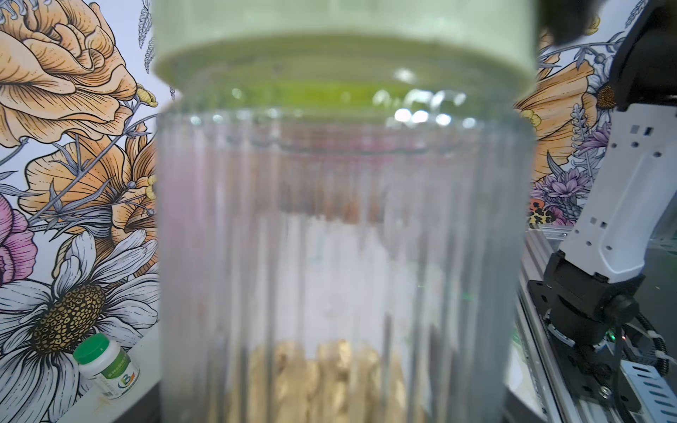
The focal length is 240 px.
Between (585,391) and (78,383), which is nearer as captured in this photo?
(585,391)

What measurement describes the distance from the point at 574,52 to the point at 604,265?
0.460 metres

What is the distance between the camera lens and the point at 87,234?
16.65 inches

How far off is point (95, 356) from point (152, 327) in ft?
0.540

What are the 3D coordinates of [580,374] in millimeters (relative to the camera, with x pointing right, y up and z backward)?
(356, -227, -339)

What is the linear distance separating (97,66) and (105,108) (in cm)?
6.7

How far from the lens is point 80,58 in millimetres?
408

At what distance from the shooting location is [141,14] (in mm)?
486

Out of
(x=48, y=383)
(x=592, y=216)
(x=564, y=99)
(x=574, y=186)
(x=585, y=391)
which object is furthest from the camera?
(x=574, y=186)

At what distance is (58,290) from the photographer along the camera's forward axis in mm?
393

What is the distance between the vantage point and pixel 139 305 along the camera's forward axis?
50.8 centimetres

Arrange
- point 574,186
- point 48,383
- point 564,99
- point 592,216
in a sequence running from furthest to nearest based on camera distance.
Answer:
point 574,186 > point 564,99 > point 48,383 > point 592,216

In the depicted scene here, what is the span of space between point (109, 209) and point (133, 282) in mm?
152

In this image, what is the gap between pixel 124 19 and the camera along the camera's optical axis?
1.511 ft

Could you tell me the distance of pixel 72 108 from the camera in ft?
1.314

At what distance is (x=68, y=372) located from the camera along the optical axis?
407 mm

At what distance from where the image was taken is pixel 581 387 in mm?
326

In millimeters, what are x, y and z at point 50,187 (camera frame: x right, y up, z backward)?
(-451, 25, -380)

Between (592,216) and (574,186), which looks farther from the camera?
(574,186)

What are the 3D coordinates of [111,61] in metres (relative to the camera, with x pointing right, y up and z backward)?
(-0.413, 0.253, -0.447)

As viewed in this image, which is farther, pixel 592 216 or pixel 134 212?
pixel 134 212

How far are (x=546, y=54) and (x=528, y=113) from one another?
113mm

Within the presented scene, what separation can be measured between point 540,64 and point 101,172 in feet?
3.018
